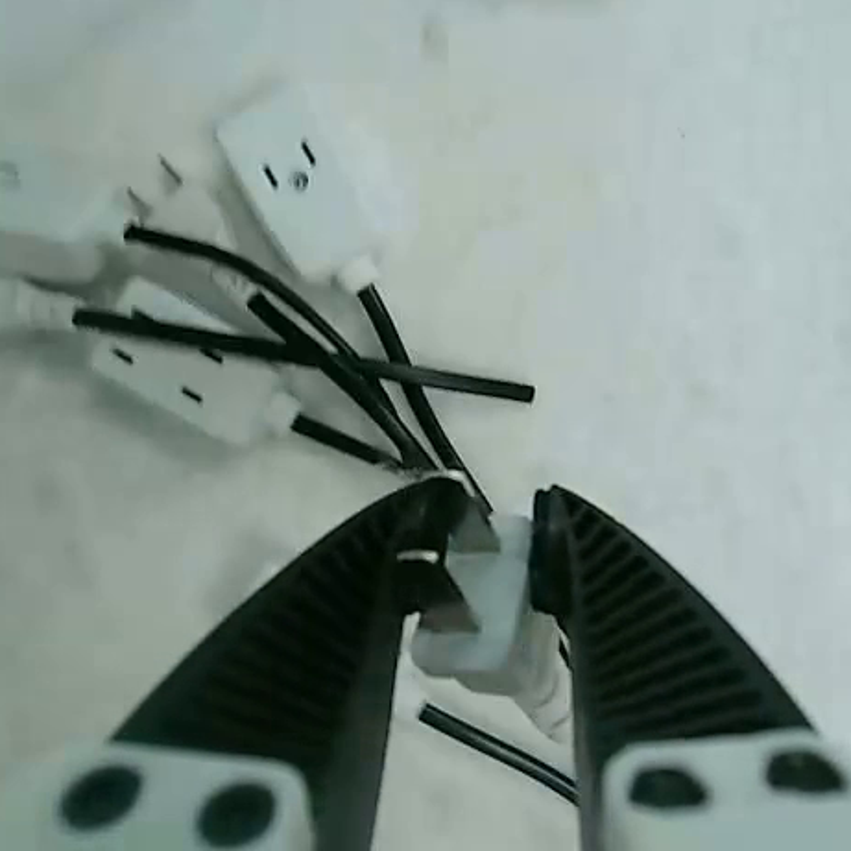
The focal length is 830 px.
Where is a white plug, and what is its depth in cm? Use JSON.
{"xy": [288, 168], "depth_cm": 21.9}
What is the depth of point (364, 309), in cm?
23.3
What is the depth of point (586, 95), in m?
0.24
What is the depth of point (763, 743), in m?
0.08
